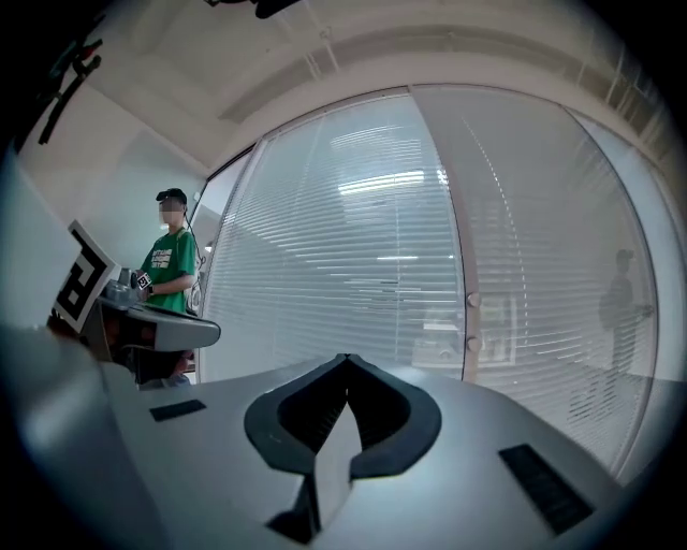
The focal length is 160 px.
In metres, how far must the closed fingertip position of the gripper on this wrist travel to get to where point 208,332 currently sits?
0.154

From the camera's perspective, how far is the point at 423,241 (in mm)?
378

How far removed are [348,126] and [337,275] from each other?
2.353 feet

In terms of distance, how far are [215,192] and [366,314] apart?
61.08 inches

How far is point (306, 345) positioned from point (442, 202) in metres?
0.542

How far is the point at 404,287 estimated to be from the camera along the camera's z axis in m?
0.371

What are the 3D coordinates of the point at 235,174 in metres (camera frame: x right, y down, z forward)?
(-0.838, -0.761, 0.992)

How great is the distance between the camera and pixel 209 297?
0.656 m

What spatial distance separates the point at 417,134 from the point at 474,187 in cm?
30.8

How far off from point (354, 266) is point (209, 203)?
4.691 feet

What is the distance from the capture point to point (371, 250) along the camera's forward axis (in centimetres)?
42.2

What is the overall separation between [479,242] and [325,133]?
2.635ft

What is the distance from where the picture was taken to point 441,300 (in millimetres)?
332

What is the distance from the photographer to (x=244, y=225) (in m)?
0.666

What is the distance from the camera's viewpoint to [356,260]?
1.412 feet

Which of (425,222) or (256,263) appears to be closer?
(425,222)

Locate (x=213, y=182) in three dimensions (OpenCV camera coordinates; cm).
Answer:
(-126.2, -87.8, 117.7)

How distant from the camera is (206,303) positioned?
25.60 inches

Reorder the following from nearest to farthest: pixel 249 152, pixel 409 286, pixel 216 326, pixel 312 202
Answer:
pixel 216 326 → pixel 409 286 → pixel 312 202 → pixel 249 152

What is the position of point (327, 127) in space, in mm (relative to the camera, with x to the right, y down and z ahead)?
(-86, -747, 660)

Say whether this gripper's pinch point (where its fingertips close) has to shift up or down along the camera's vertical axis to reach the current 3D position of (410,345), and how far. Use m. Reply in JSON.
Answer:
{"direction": "down", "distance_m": 0.109}

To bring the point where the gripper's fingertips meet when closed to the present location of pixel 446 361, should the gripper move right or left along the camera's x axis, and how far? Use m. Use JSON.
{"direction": "right", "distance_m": 0.228}

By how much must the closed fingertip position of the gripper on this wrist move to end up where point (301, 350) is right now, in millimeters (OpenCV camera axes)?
(-117, 166, 321)

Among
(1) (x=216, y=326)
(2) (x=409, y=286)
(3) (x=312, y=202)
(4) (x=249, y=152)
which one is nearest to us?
(1) (x=216, y=326)

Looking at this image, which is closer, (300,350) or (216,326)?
(216,326)

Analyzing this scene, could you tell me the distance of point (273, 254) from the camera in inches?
21.61

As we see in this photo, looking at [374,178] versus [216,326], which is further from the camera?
[374,178]
